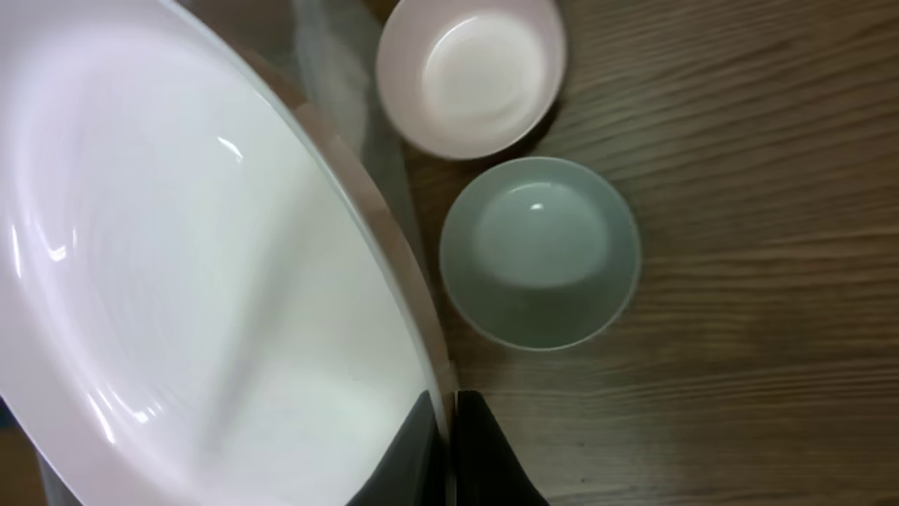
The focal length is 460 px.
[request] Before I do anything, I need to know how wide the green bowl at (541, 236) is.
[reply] 5.5 inches.
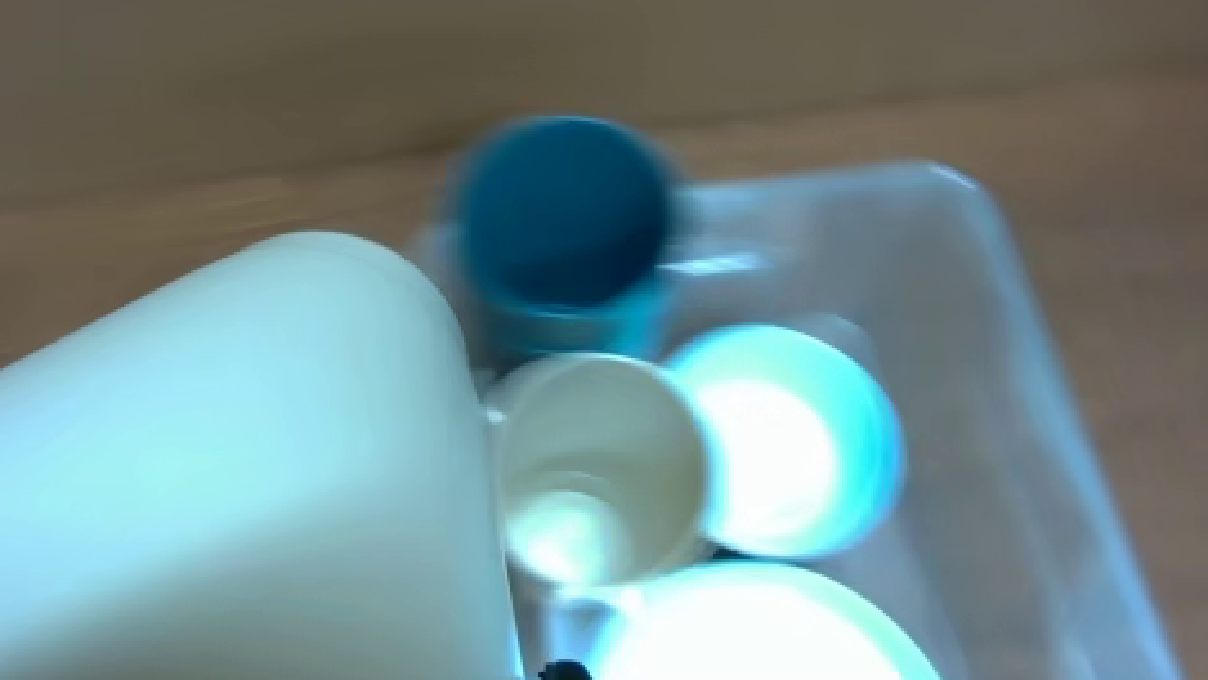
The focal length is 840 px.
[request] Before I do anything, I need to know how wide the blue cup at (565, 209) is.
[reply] 3.4 inches.
